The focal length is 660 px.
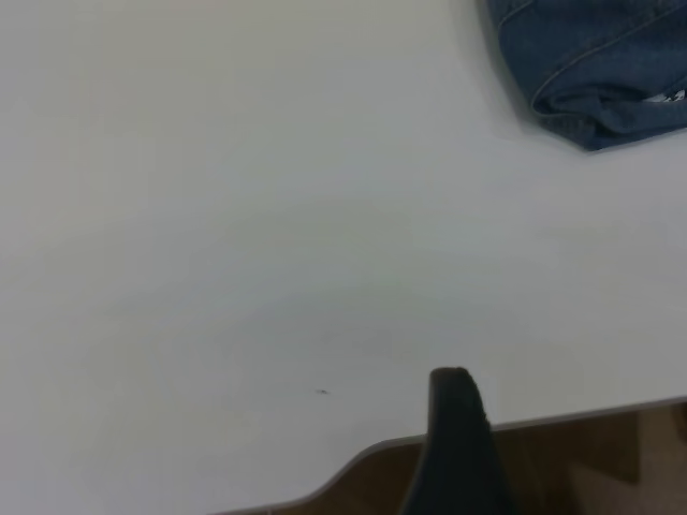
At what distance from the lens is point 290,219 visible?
1.542ft

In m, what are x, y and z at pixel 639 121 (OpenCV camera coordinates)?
(0.209, -0.104, 0.481)

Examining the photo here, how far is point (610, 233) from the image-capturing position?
1.500 feet

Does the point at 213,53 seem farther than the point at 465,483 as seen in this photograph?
Yes

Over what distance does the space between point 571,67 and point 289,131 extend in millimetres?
215

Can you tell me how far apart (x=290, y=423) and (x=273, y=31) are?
13.67 inches

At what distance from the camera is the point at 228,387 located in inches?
15.82

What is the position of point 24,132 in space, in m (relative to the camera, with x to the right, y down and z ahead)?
(-0.255, -0.104, 0.518)

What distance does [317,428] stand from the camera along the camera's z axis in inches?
15.25

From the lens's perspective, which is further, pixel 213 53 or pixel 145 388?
pixel 213 53

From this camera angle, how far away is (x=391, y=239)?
45.8cm

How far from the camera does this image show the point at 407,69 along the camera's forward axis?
1.780ft

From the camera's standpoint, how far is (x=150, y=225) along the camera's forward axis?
469 millimetres

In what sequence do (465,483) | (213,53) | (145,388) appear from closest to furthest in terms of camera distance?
1. (465,483)
2. (145,388)
3. (213,53)

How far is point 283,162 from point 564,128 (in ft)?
0.691

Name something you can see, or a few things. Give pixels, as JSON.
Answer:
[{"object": "pants", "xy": [601, 65]}]

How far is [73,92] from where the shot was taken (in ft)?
1.767

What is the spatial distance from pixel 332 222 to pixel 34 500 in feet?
0.818
